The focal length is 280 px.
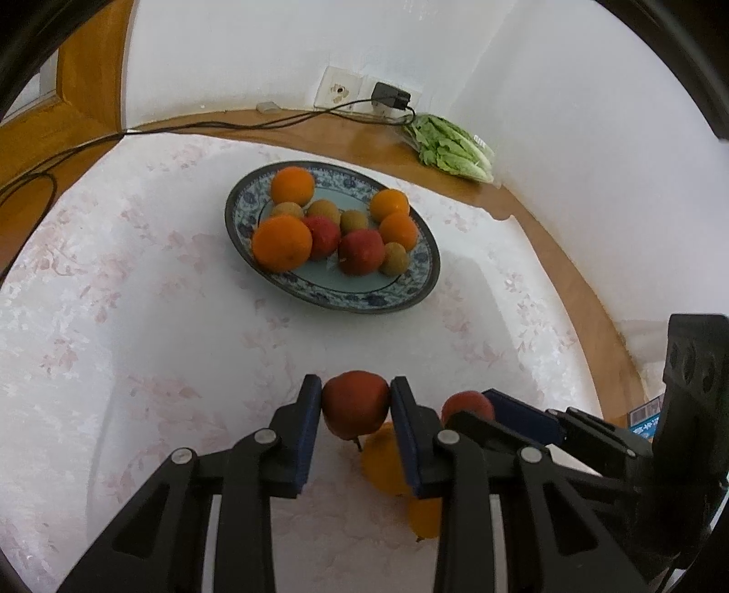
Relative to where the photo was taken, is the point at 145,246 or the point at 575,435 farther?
the point at 145,246

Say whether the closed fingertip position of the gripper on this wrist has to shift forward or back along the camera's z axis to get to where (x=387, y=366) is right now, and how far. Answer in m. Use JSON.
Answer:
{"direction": "forward", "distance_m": 0.044}

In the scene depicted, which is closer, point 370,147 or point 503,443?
point 503,443

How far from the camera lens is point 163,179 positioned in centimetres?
19.2

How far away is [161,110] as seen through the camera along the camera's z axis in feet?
0.817

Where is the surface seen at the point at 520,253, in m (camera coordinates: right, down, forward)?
(0.241, -0.085, 0.345)

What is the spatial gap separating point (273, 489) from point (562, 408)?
0.921 ft

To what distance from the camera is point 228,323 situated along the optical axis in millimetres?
150

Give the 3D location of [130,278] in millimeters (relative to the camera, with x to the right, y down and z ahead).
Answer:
(-142, -21, 136)

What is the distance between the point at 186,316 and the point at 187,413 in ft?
0.186

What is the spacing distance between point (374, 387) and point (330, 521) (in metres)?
0.076

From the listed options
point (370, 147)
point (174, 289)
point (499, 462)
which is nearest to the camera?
point (499, 462)

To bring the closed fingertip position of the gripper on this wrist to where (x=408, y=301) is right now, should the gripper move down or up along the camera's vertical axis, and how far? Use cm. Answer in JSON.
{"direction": "up", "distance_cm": 4.2}

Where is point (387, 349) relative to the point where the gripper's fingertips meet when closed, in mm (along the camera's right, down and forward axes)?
(22, -10, 51)

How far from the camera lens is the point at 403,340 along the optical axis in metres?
0.190

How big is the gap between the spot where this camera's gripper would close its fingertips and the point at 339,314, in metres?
0.062

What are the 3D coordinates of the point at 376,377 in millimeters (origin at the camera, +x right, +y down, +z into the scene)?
(10, 28, 116)

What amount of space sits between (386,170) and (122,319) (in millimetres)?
350

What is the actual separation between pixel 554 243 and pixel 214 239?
674 mm

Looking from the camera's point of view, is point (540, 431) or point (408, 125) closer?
point (540, 431)

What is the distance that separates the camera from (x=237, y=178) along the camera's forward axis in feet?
0.745

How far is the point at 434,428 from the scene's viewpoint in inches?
3.36

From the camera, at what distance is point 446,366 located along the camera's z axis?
192 mm

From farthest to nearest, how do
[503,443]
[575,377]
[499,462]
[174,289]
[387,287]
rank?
[575,377] > [387,287] > [174,289] > [503,443] > [499,462]

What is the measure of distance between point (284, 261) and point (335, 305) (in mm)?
39

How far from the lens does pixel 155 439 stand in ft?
0.329

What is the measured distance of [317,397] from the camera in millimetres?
107
